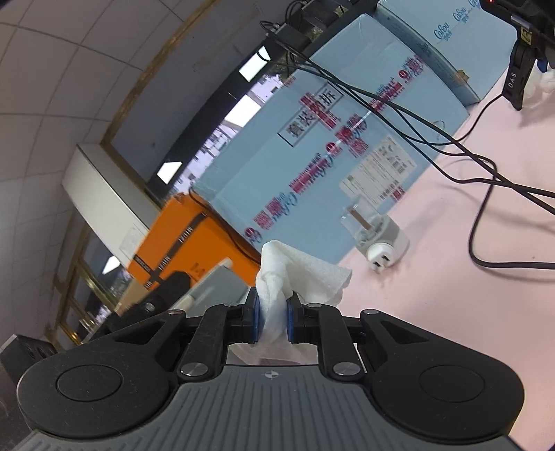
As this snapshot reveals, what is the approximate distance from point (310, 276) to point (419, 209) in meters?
0.27

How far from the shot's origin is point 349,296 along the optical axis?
31.4cm

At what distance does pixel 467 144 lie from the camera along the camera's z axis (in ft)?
0.97

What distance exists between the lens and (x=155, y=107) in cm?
259.9

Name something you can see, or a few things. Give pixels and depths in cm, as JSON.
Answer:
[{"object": "grey container", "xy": [215, 291], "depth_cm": 16.5}, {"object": "white plug adapter", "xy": [378, 239], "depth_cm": 27.4}, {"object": "crumpled white paper towel", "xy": [295, 278], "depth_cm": 12.7}, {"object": "pink table", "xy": [451, 295], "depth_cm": 16.4}]

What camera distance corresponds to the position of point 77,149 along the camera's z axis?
6.209ft

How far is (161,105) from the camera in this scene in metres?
2.70

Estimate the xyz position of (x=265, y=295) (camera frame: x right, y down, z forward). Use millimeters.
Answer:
(-2, 28, 112)

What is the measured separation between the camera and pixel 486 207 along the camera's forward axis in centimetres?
18.6

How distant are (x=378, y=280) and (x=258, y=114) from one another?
12.64 inches

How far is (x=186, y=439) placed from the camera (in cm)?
3.4

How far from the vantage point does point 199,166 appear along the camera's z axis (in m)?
3.72

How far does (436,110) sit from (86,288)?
429.4 centimetres

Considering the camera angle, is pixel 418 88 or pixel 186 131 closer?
pixel 418 88

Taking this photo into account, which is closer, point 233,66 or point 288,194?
point 288,194

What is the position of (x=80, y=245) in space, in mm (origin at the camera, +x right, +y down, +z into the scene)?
(-2467, 177, 2743)

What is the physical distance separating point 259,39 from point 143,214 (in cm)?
297.4

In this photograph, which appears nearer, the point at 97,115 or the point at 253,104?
the point at 97,115
